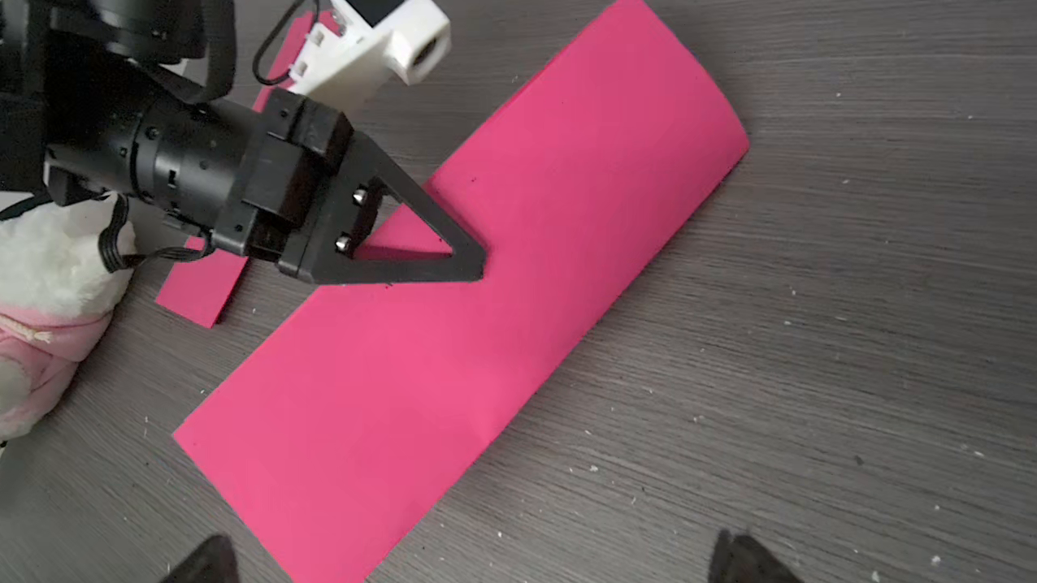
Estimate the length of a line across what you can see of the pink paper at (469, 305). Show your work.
Real span ~ 29.0 cm
Edges: (248, 527), (705, 71)
Span in pixels = sqrt((705 - 248)**2 + (527 - 71)**2) = 646 px
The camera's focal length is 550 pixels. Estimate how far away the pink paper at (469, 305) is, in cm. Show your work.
Distance from the camera = focal length * real span / span in pixels = 550 * 29.0 / 646 = 24.7 cm
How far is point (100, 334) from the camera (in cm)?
53.0
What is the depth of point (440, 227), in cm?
24.5
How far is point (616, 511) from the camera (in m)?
0.266
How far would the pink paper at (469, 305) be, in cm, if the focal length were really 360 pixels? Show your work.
Distance from the camera = focal length * real span / span in pixels = 360 * 29.0 / 646 = 16.2 cm
